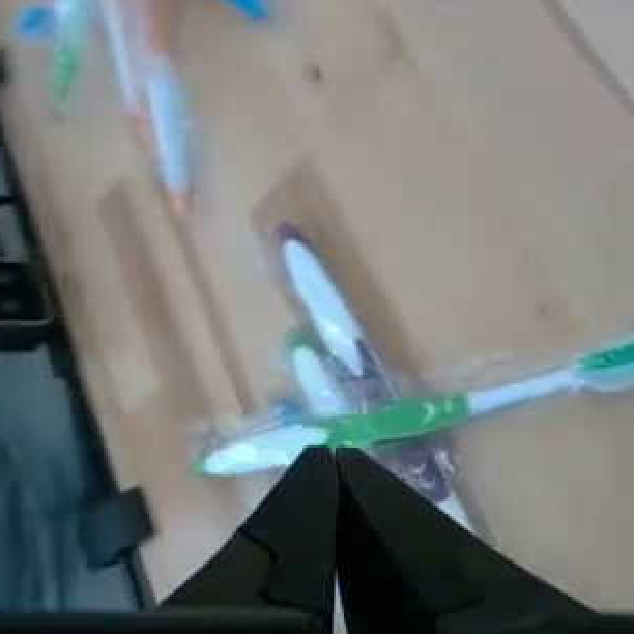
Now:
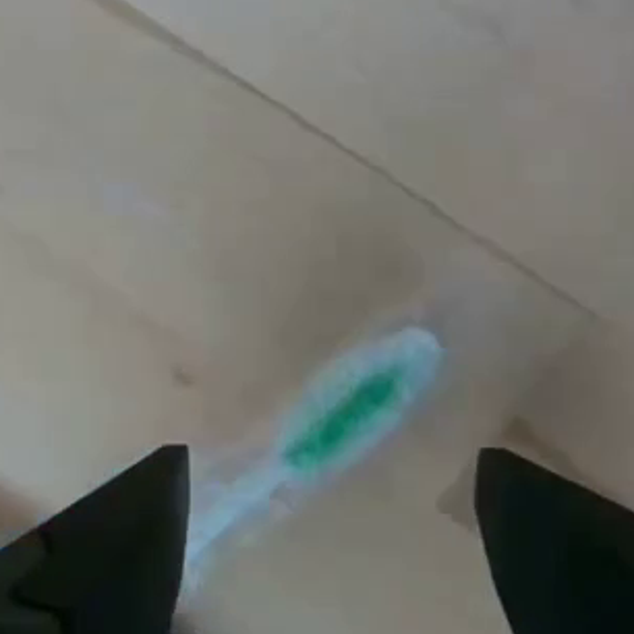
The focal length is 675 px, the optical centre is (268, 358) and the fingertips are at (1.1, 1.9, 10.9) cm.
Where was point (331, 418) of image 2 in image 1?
[616, 356]
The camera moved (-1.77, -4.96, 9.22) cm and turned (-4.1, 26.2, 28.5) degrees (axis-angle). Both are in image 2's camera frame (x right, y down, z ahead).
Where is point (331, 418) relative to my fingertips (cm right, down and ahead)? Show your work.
Match in image 1: (616, 356)
Lens distortion: small
With the camera's turn undone = (616, 356) rotated by (4.1, -26.2, -28.5) degrees = (244, 233)
Shift in y = 233 - 418 = -185 px
Pixels from centre = 233 - 358 = -125 px
Depth = (focal length * move down - pixels from centre * move ahead) / shift = (675 * (-4.96) - (-125) * 9.22) / (-185) = (-3348 - (-1152.5)) / (-185) = -2195.5 / (-185) = 11.9 cm
Right of the camera = (x - centre x) * depth / focal length = (331 - 268) * 11.9 / 675 = 1.1 cm
Down from the camera = (y - centre y) * depth / focal length = (418 - 358) * 11.9 / 675 = 1.1 cm
Offset = (right, down, depth) - fingertips = (1.1, 1.1, 11.9) - (1.1, 1.9, 10.9) = (0.0, -0.8, 1.0) cm
If I closed now, would that point be between the fingertips? maybe
